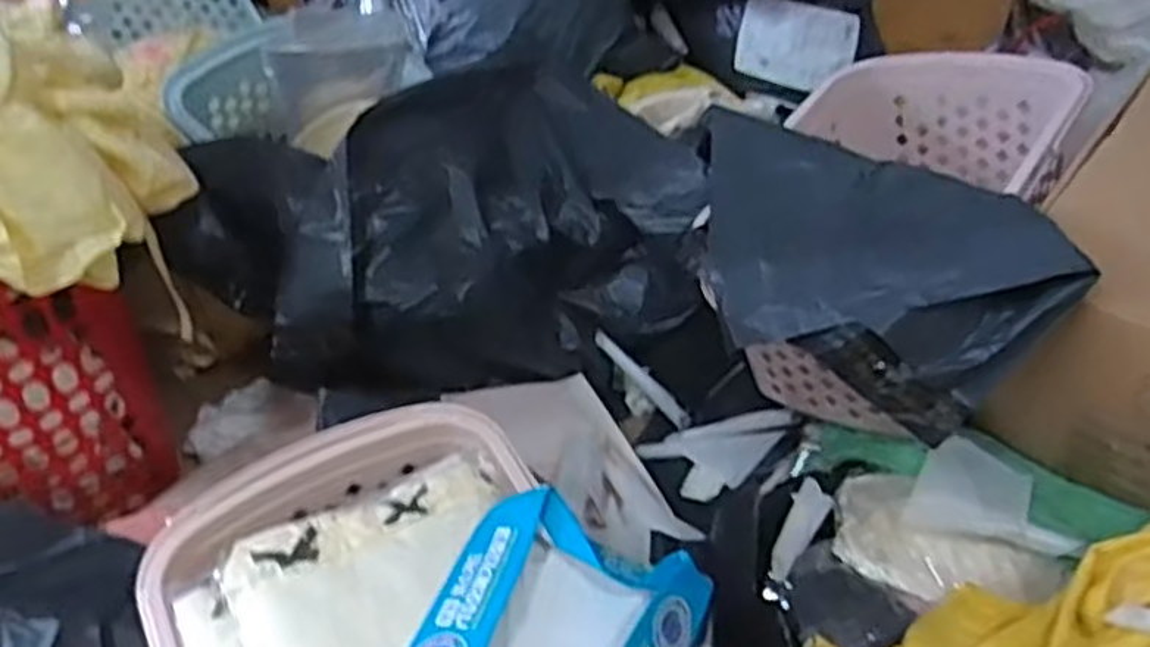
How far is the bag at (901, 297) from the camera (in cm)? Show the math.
Edge pixels: (708, 162), (1099, 277)
Actual size ≈ 39.0 cm
Apparent size = √((1099 - 708)² + (277 - 162)²) = 408 px
Focal length ≈ 950 px
Distance from the camera = focal length × actual size / apparent size = 950 × 39.0 / 408 = 90.8 cm
